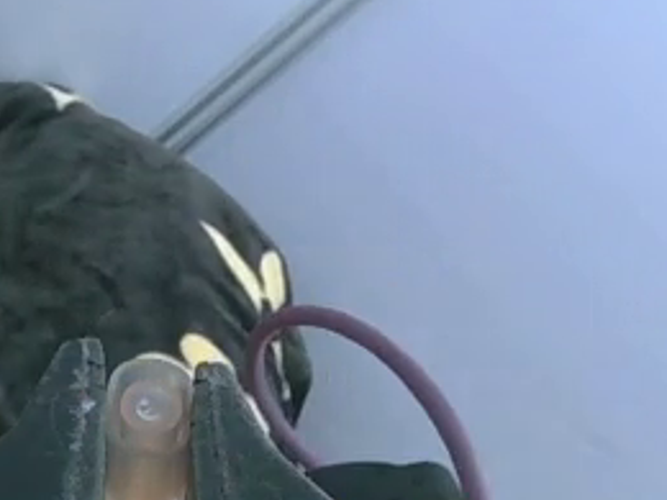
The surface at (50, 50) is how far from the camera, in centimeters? roughly 78.3 cm
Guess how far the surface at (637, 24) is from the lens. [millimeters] roughly 906 mm
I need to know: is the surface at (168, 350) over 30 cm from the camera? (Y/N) Y
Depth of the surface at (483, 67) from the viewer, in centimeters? roughly 92.9 cm
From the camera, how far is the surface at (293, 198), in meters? roughly 0.944 m
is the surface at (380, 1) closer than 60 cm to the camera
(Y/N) N
